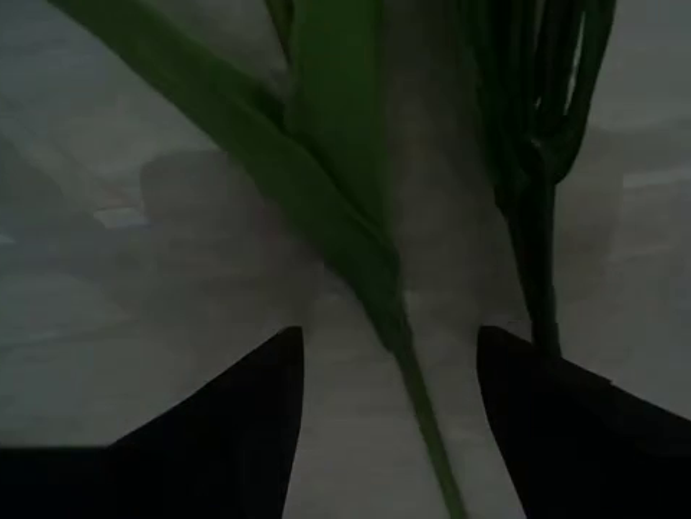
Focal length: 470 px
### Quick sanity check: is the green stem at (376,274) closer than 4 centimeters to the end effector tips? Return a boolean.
true

